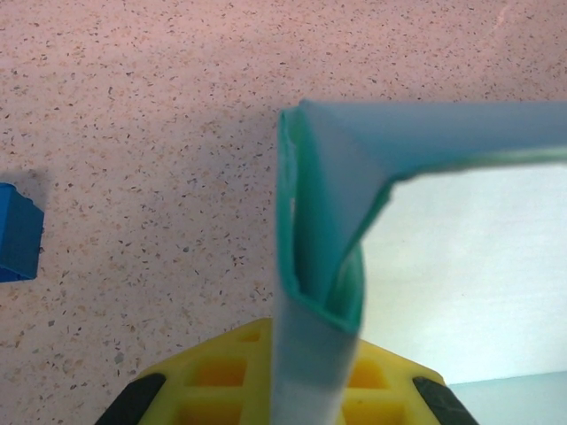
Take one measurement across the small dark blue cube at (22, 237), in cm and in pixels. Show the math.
Real span ≈ 4.3 cm
Edges: (22, 196), (22, 280)
Apparent span = 280 - 196 = 84 px
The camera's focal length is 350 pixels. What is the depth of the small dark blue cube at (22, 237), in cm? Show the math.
Distance = focal length · real span / apparent span = 350 · 4.3 / 84 = 17.9 cm
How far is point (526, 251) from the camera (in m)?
0.090
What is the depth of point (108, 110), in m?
0.226
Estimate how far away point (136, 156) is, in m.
0.215
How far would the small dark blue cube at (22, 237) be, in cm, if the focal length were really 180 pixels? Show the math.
Distance = focal length · real span / apparent span = 180 · 4.3 / 84 = 9.2 cm
